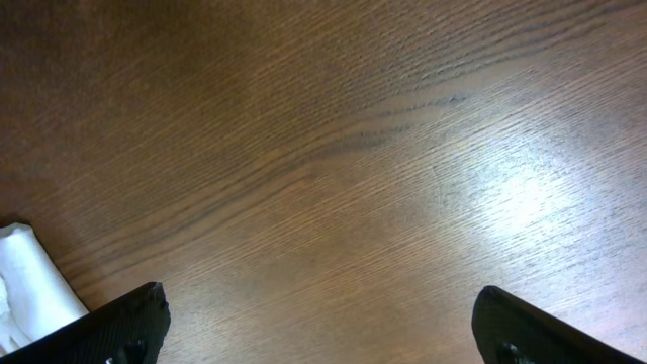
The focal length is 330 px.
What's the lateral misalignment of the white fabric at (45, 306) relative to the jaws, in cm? 20.4 cm to the left to line up with the white fabric at (45, 306).
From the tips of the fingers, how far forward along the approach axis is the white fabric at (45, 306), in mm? 107 mm or so.
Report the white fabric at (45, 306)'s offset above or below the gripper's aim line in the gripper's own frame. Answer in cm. The TCP, moving up or down in gripper coordinates to center on the white fabric at (45, 306), needs to go 11.4 cm down.
